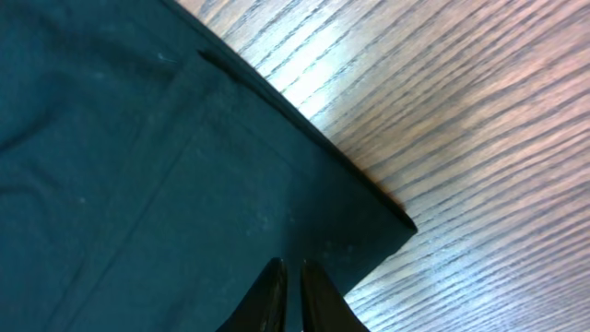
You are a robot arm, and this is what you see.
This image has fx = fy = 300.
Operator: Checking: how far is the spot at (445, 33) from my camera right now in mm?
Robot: 139
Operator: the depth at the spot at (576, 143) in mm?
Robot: 139
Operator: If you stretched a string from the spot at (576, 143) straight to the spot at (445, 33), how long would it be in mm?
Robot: 80
